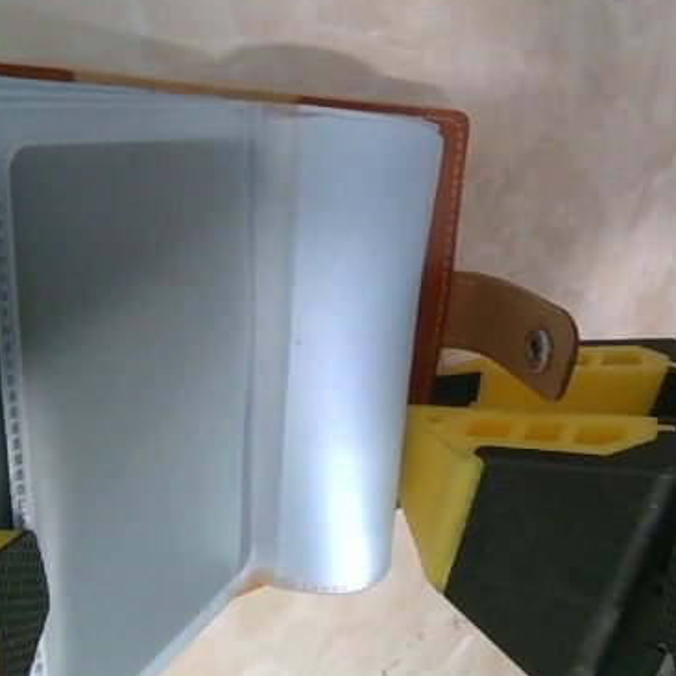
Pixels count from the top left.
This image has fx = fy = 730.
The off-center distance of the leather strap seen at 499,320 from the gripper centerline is 35 mm to the right.
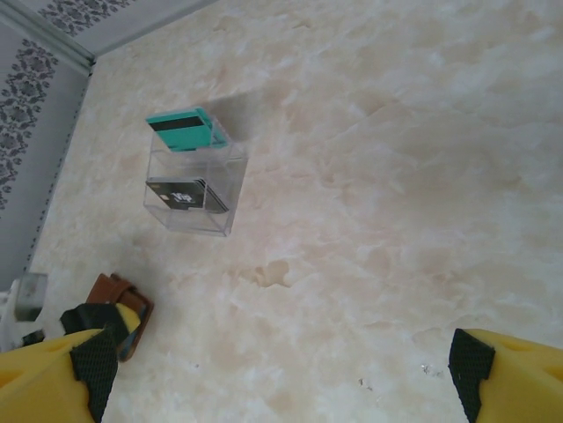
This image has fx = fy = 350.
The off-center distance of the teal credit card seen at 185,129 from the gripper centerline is 108 mm to the left.
